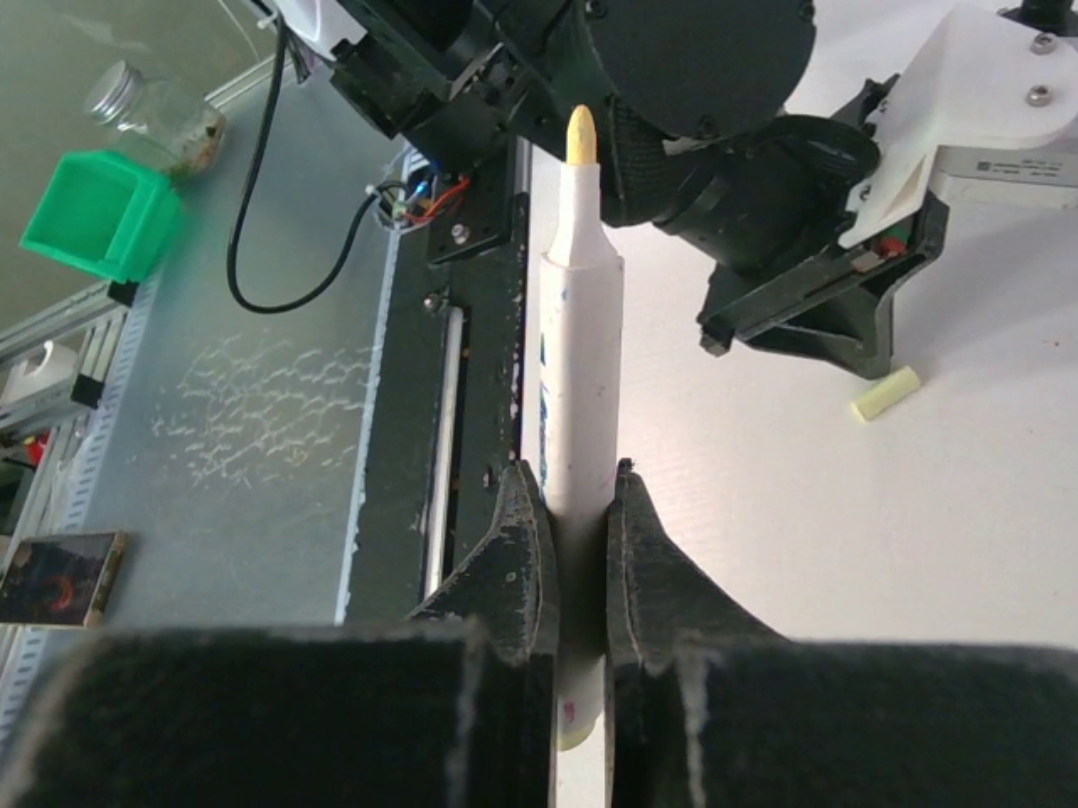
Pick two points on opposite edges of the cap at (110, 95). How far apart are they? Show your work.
Physical size ≈ 6.7 cm
Edge pixels: (93, 118), (132, 67)
Size in the image = √((132 − 93)² + (118 − 67)²) = 64 px
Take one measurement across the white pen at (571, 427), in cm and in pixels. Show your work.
Physical size ≈ 1.1 cm
Edge pixels: (541, 427), (617, 427)
Size in the image = 617 − 541 = 76 px
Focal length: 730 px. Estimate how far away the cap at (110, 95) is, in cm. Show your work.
Distance from the camera = focal length × physical size / size in the image = 730 × 6.7 / 64 = 76.4 cm
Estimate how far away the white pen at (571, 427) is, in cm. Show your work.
Distance from the camera = focal length × physical size / size in the image = 730 × 1.1 / 76 = 10.6 cm
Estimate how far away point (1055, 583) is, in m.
0.278
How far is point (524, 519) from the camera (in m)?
0.112
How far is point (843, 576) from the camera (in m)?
0.317
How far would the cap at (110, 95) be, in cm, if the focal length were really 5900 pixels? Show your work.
Distance from the camera = focal length × physical size / size in the image = 5900 × 6.7 / 64 = 617.7 cm
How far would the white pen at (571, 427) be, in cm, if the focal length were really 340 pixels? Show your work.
Distance from the camera = focal length × physical size / size in the image = 340 × 1.1 / 76 = 4.9 cm
